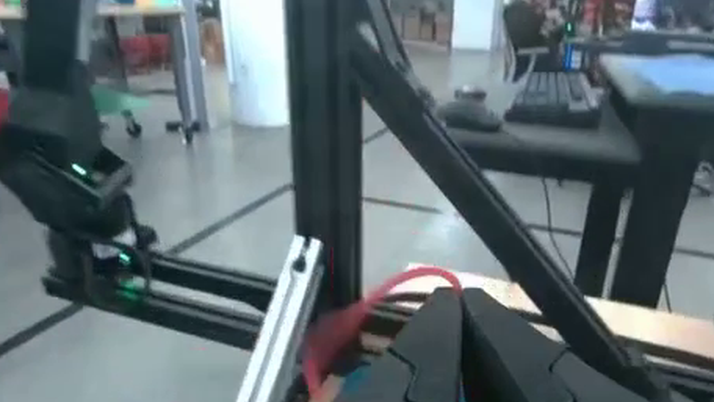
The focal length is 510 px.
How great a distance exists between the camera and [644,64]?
0.867 meters

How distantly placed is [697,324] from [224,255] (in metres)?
2.069

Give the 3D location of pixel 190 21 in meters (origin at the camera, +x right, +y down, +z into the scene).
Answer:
(-1.134, -1.239, 3.675)

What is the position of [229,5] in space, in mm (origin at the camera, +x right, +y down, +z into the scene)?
(-857, -1335, 3618)

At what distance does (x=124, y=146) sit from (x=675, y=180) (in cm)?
364.6

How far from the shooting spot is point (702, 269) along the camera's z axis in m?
2.072

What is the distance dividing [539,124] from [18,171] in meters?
0.689

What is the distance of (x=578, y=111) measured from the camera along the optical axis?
0.785m

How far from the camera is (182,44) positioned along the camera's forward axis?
144.33 inches

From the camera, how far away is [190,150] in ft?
11.756

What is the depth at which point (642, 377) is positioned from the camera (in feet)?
0.870

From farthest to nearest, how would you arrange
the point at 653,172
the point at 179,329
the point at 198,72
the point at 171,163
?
the point at 198,72 → the point at 171,163 → the point at 653,172 → the point at 179,329

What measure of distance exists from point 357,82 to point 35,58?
0.900ft

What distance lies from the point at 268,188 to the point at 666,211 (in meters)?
2.444

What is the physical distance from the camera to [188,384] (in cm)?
154.0

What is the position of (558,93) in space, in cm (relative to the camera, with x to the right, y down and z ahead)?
(36.9, -19.8, 90.2)

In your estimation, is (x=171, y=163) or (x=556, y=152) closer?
(x=556, y=152)

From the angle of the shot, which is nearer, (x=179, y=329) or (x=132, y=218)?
(x=179, y=329)

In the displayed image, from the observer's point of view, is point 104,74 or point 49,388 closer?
point 49,388

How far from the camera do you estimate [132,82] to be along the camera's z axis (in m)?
4.309

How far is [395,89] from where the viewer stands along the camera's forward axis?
27.5 cm

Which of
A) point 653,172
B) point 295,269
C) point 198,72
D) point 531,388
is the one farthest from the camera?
point 198,72

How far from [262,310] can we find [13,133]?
0.741ft
